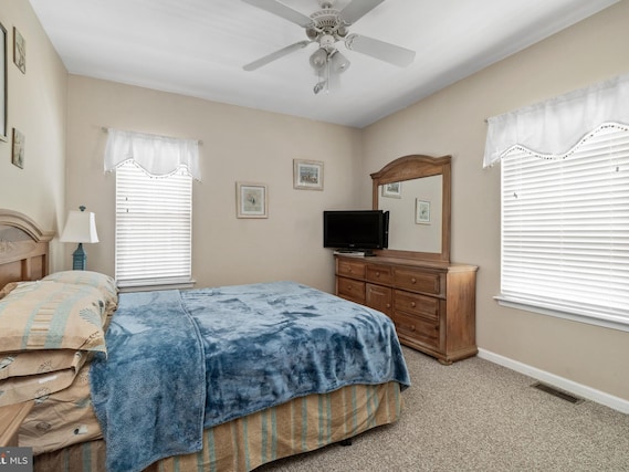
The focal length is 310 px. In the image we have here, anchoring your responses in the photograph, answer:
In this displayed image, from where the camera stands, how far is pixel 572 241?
245cm

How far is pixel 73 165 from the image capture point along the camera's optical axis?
3.11 m

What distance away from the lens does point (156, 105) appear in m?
3.45

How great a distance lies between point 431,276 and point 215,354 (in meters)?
2.24

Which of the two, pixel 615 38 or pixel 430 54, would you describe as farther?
pixel 430 54

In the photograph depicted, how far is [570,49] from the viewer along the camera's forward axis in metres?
2.43

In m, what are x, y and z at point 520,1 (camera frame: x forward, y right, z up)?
(2.18, 1.44, 1.64)

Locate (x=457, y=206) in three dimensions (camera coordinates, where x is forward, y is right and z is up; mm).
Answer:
(3334, 1534, 321)

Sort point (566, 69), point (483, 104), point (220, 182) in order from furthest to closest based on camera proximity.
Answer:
point (220, 182) > point (483, 104) > point (566, 69)

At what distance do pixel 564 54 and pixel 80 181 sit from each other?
4.55 meters

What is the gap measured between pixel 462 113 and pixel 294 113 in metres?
2.11

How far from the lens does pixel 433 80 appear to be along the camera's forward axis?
3304 millimetres

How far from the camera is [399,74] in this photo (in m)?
3.21

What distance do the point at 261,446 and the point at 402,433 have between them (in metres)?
0.91

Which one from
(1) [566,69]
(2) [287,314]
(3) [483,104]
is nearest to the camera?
(2) [287,314]

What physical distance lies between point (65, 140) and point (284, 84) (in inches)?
90.9

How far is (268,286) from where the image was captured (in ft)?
9.80

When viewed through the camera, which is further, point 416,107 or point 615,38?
point 416,107

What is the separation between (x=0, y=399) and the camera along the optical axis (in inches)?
41.6

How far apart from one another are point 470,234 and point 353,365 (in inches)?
83.4

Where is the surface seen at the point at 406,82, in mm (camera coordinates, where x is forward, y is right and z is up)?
(3368, 998, 1677)

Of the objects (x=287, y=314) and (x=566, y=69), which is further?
(x=566, y=69)

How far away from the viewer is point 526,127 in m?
2.67
